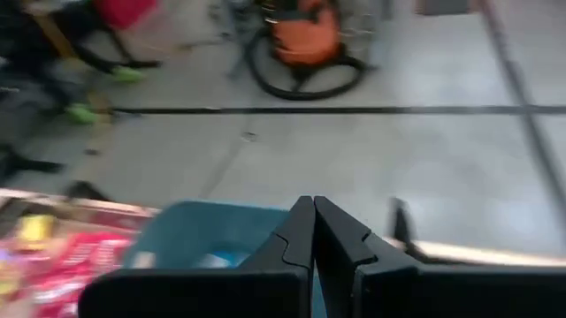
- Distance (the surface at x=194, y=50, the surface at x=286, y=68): 1190 millimeters
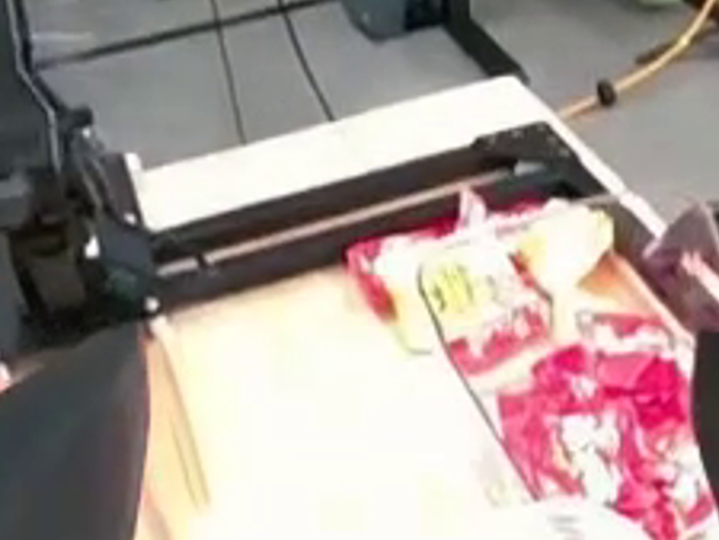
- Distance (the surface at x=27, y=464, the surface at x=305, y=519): 506 millimeters
